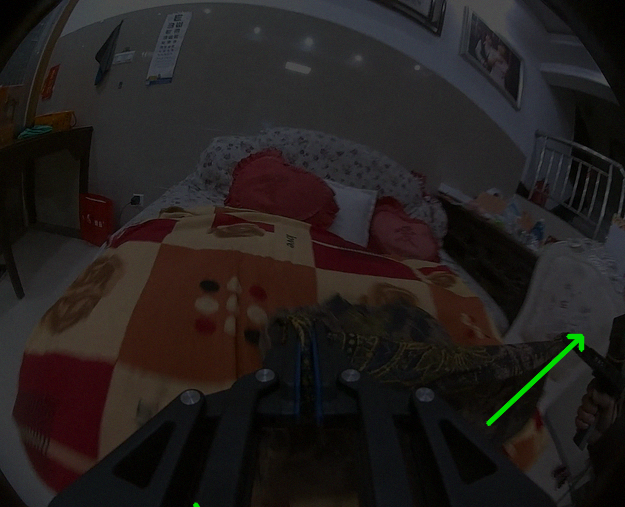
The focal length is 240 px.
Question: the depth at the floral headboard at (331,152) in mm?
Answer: ~1012 millimeters

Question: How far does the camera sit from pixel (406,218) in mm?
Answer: ~1098 millimeters

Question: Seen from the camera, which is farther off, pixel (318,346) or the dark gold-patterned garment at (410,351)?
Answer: The dark gold-patterned garment at (410,351)

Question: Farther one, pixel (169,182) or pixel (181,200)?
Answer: Pixel (169,182)

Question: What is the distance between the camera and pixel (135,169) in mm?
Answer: ~1143 millimeters

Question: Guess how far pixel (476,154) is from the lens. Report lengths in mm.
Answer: ~1335 millimeters

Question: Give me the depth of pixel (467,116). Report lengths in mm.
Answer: ~1166 millimeters

